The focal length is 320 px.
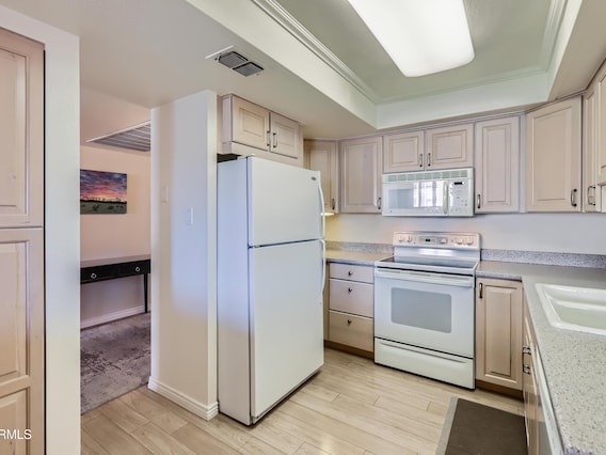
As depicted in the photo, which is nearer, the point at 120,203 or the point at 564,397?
the point at 564,397

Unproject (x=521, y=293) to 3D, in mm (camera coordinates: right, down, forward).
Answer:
(1576, 475, 2339)

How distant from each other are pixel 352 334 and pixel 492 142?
213 cm

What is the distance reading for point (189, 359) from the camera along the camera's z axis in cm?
227

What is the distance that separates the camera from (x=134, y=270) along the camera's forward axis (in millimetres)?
3946

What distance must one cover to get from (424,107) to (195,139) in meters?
2.02

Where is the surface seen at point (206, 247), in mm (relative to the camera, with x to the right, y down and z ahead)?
(-656, 134, 2153)

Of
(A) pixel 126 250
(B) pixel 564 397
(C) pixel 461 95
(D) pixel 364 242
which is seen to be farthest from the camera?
(A) pixel 126 250

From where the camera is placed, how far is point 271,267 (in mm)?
2194

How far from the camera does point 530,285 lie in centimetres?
195

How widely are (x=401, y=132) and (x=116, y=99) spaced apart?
97.6 inches

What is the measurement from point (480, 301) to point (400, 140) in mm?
1635

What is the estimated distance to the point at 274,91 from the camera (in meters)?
2.13

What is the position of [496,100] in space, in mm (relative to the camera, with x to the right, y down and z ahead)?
(1547, -1012, 2584)

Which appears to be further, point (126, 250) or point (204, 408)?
point (126, 250)

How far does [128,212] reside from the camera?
4.36 metres

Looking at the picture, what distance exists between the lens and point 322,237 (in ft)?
9.06

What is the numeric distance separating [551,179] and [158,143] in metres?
3.00

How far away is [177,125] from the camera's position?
2.31 metres

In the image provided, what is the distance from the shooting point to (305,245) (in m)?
2.55

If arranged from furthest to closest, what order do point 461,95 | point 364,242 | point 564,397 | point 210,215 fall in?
point 364,242
point 461,95
point 210,215
point 564,397

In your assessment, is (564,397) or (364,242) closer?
(564,397)

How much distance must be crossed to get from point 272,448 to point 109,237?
136 inches
